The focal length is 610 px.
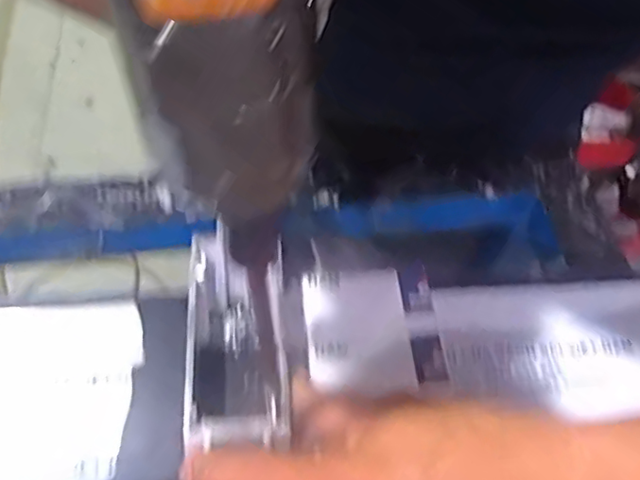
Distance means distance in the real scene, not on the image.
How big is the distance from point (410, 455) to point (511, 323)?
143 millimetres

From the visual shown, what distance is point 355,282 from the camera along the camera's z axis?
1.088 feet

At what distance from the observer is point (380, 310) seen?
1.063 feet

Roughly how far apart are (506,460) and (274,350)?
0.459 ft

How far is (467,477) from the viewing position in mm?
197

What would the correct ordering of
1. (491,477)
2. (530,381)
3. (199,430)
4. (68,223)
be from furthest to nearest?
(68,223) > (530,381) > (199,430) > (491,477)

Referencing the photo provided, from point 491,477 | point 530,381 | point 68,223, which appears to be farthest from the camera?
point 68,223

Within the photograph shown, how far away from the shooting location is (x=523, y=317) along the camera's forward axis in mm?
327

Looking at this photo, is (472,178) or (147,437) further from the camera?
(472,178)

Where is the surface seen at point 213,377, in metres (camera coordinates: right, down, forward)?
(-0.053, 0.068, 0.301)

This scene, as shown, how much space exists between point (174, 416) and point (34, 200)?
21.4cm

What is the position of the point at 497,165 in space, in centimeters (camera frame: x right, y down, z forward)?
(13.2, -5.5, 45.0)

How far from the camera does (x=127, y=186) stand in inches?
17.05

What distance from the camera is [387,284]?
0.332 metres

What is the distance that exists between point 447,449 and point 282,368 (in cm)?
11.7

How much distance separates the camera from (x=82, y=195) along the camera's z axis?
0.427 m

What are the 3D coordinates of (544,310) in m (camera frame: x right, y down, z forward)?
(0.124, 0.039, 0.331)

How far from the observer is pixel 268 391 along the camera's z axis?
11.71 inches

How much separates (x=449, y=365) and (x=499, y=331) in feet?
0.119

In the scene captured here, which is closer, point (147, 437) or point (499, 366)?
point (147, 437)

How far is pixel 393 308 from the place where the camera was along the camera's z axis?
1.065 feet

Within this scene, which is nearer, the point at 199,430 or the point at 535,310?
the point at 199,430

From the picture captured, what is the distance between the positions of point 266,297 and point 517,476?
164 millimetres
